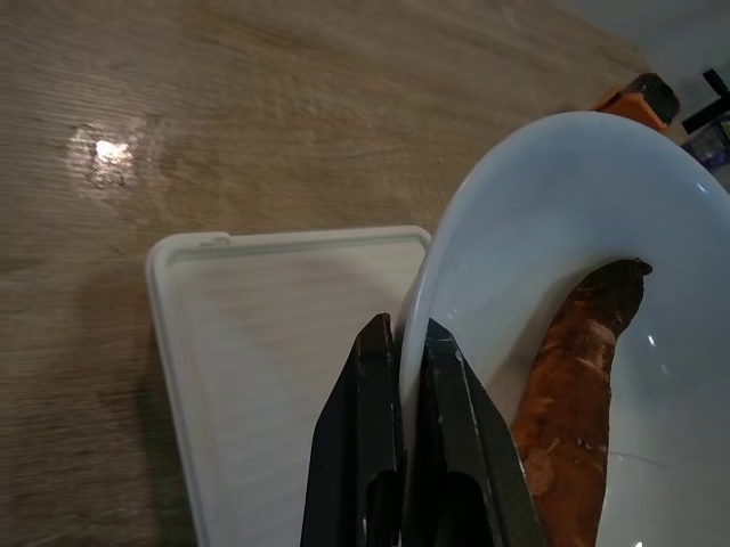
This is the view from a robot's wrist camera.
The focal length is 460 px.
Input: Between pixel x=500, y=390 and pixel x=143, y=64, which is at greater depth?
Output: pixel x=143, y=64
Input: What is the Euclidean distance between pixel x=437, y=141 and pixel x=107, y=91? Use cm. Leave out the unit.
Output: 22.6
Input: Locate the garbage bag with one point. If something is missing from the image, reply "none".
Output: none
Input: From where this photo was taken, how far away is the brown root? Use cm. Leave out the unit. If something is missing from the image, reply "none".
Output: 12.2
